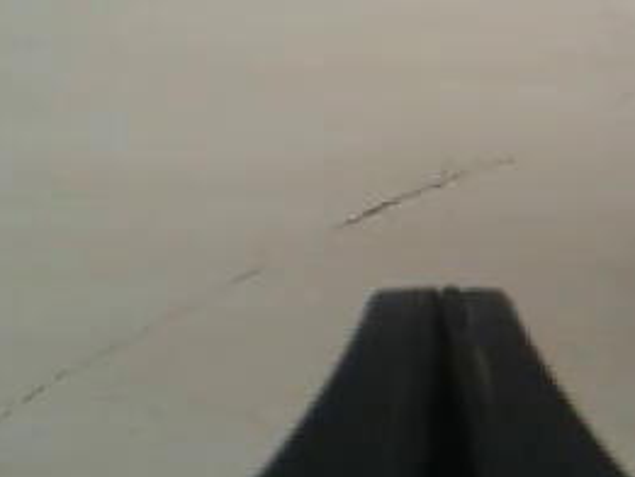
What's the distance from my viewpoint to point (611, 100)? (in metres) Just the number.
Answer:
0.42
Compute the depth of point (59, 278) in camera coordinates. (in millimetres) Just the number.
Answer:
366
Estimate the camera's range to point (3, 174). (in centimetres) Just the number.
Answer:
40
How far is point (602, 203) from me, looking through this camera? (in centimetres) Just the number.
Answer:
38
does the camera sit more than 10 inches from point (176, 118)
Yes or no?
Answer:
Yes.
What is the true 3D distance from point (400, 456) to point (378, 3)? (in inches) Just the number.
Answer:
16
